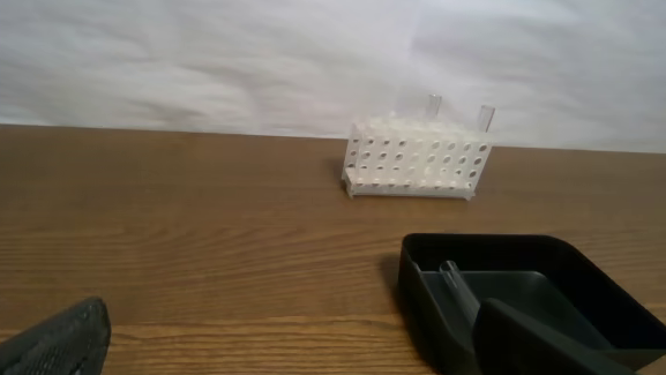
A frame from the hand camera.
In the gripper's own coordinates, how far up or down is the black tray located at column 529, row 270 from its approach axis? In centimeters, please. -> 18.1 cm down
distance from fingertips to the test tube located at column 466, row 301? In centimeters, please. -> ~30.4 cm
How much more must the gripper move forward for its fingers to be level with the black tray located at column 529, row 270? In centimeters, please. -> ~24.5 cm
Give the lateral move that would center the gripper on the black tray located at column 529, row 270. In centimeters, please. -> 24.6 cm to the right
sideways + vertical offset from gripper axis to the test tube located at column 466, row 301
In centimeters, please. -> 15.8 cm to the right and 17.5 cm down
